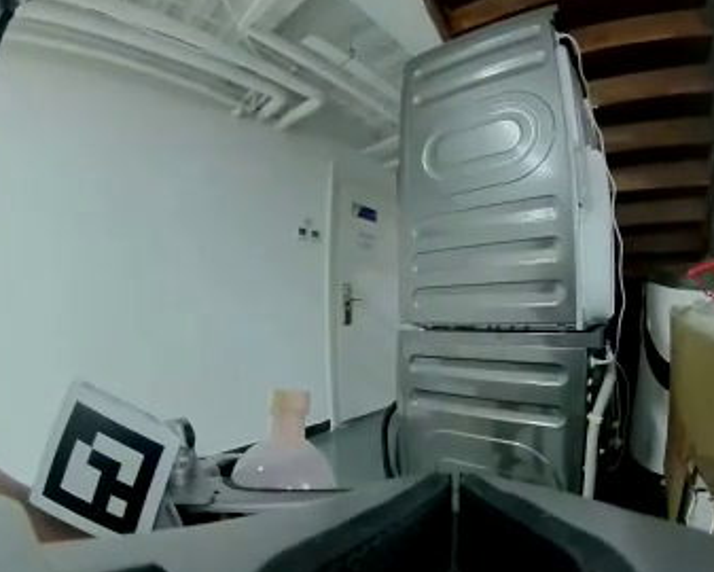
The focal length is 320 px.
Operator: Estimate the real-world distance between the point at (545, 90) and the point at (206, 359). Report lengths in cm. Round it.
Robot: Somewhere around 204 cm.
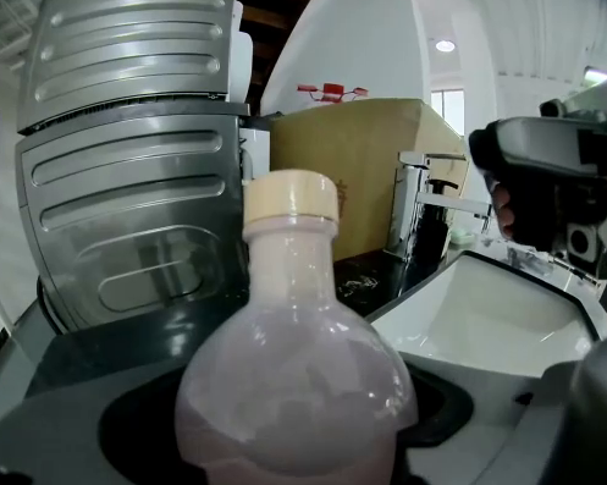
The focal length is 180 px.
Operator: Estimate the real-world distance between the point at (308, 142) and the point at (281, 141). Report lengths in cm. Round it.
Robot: Somewhere around 15 cm.
